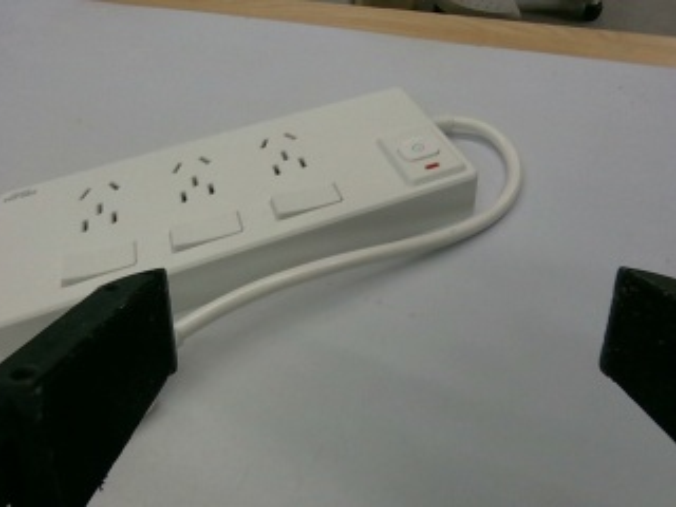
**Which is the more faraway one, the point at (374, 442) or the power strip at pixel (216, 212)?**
the power strip at pixel (216, 212)

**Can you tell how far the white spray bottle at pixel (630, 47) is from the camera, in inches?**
No white spray bottle in view, so I can't say.

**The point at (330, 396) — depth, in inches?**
~6.5 in

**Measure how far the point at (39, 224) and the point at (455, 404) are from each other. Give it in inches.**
~7.5 in

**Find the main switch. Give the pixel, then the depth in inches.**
(419, 153), 8.3 in

